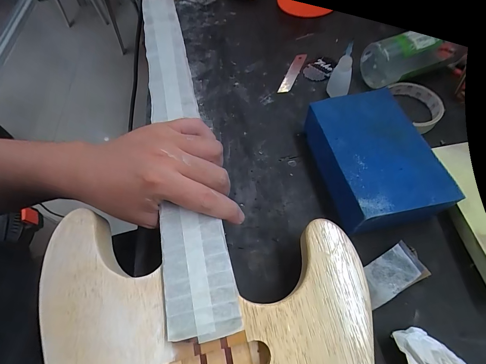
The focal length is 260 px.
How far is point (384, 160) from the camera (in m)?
0.278
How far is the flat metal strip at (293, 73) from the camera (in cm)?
43.0
